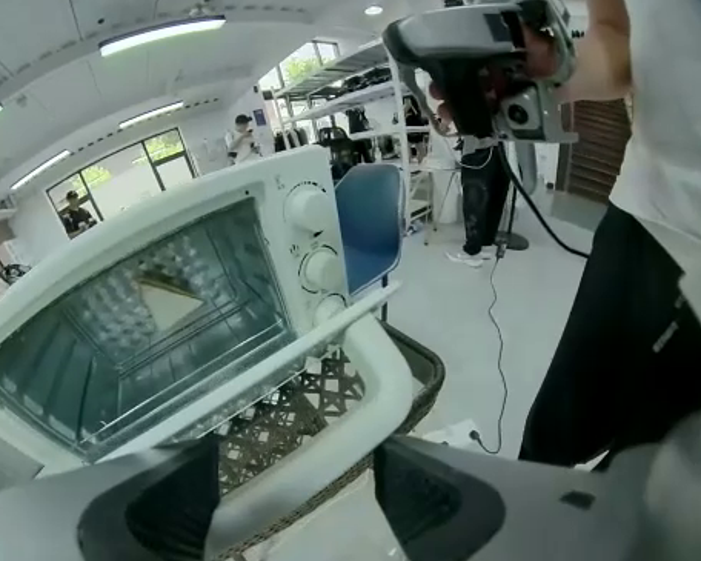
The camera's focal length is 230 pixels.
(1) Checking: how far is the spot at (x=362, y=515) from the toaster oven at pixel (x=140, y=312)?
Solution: roughly 0.879 m
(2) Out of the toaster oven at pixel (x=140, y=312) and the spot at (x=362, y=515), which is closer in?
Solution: the toaster oven at pixel (x=140, y=312)
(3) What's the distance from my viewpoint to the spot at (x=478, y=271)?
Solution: roughly 1.772 m
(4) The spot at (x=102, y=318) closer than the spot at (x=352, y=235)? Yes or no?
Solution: yes
